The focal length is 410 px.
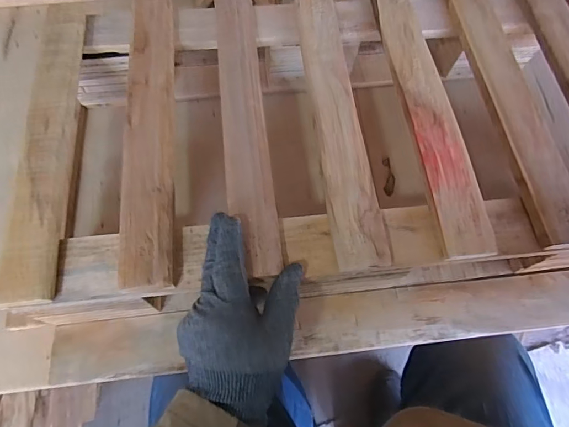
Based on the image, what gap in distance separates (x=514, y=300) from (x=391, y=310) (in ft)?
0.487

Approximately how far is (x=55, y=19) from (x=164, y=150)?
225 millimetres

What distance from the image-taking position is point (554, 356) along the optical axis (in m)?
1.072

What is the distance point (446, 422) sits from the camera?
0.531m

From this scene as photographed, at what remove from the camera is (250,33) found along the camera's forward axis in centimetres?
46.6

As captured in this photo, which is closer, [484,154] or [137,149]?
[137,149]

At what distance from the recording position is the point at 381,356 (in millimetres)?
1059

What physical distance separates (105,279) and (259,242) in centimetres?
14.2

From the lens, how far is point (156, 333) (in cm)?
45.5

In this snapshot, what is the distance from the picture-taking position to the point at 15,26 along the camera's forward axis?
0.618m

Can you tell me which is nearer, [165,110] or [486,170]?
[165,110]

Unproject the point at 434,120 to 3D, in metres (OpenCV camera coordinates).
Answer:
(0.162, -0.103, 0.442)

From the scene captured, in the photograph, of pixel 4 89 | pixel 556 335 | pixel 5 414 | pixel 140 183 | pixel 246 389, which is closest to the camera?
pixel 246 389

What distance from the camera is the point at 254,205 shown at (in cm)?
38.8

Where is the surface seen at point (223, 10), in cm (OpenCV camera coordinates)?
(-7.4, -24.6, 46.9)

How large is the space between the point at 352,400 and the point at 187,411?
76.4 centimetres

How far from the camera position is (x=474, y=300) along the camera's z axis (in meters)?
0.502

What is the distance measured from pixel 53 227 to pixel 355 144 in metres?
0.301

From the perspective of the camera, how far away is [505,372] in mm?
586

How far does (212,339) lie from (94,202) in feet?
0.965

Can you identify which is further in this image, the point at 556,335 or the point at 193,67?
the point at 556,335

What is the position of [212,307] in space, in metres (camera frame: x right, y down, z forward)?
(-0.059, 0.074, 0.340)

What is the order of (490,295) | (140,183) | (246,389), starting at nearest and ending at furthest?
(246,389)
(140,183)
(490,295)
